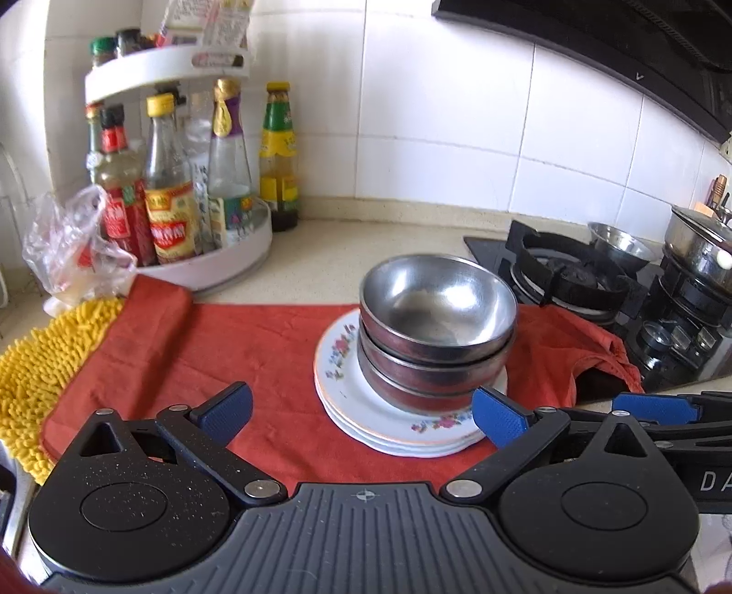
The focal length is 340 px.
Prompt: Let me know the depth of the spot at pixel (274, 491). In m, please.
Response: 0.060 metres, roughly.

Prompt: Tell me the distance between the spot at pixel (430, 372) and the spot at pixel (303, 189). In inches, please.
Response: My estimate is 20.3 inches.

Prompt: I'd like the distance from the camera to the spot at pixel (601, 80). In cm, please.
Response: Maybe 46.3 centimetres.

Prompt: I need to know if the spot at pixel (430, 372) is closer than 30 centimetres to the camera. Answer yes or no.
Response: yes

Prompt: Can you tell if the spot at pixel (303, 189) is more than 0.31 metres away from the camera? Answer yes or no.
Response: yes

